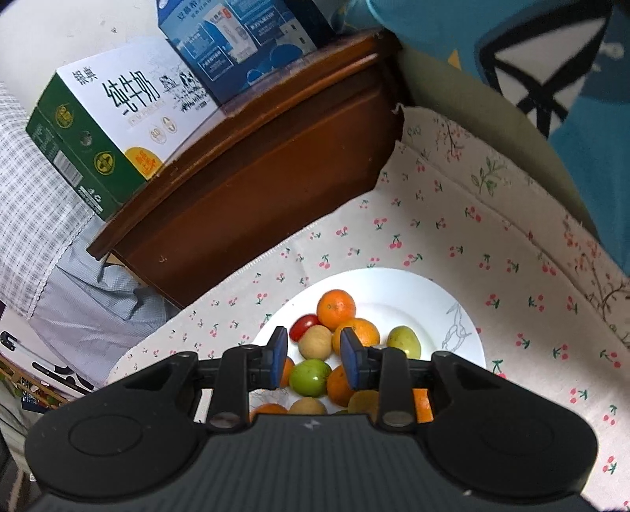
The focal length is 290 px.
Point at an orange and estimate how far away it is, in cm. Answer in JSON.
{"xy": [335, 306], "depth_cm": 22.4}
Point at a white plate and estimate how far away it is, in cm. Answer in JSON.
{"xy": [392, 297], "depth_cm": 22.4}
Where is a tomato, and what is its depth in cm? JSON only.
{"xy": [305, 322], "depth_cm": 24.0}
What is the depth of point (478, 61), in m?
0.118
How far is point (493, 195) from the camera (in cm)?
17.7
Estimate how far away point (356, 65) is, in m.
0.233
